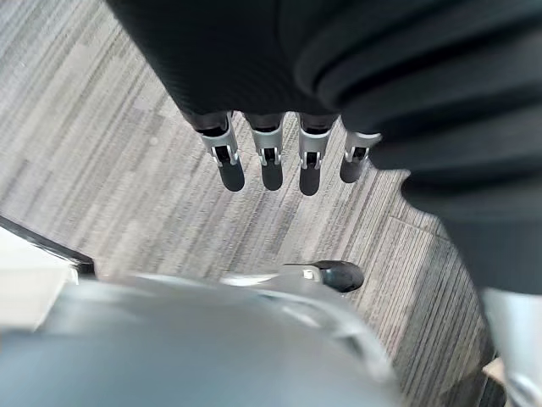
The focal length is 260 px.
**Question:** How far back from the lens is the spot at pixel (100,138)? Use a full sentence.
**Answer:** As far as I can tell, the spot at pixel (100,138) is 541mm from the camera.

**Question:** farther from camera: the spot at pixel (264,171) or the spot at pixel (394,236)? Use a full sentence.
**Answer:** Comparing the spot at pixel (394,236) and the spot at pixel (264,171), the more distant object is the spot at pixel (394,236).

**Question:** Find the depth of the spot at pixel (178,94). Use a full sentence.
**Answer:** The spot at pixel (178,94) has a depth from the camera of 83mm.

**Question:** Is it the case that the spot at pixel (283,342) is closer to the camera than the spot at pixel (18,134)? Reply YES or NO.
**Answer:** YES

